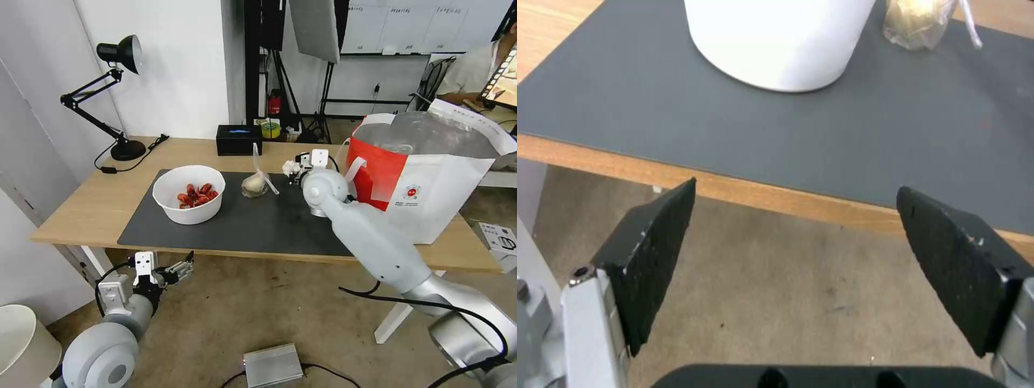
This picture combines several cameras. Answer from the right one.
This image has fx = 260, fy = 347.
The bowl at (781, 44) appears at a camera distance of 0.223 meters.
Of the spot at pixel (855, 282) and the spot at pixel (600, 292), nearest the camera position is the spot at pixel (600, 292).
The distance from the camera to the spot at pixel (655, 290) comes out to 0.091 meters.
The spot at pixel (900, 286) lies at roughly 1.042 meters from the camera.
Of the spot at pixel (681, 83) and the spot at pixel (1002, 332), nearest the camera position is the spot at pixel (1002, 332).
The distance from the camera to the spot at pixel (1017, 275) comes out to 0.075 meters.
The bowl at (781, 44) lies at a distance from the spot at pixel (600, 292) of about 0.199 meters.
